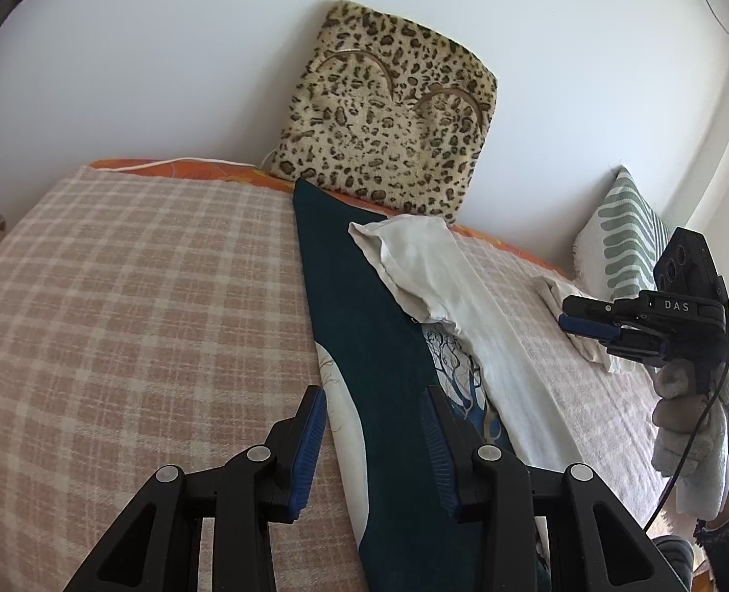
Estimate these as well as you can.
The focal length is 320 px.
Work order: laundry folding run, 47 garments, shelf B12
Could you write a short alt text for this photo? Black grippers reach toward a dark green and white garment laid out on a checked bedspread.
The leopard-print cushion at pixel (385, 121) closer than the green-patterned pillow at pixel (620, 239)? Reply YES or NO. YES
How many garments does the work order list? 47 garments
I'm wondering how far the leopard-print cushion at pixel (385, 121) is from the green-patterned pillow at pixel (620, 239). 770 mm
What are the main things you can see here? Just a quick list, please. bed, two cushions, dark green and white cloth, black grippers, gloved hand
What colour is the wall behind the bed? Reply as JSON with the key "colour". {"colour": "white"}
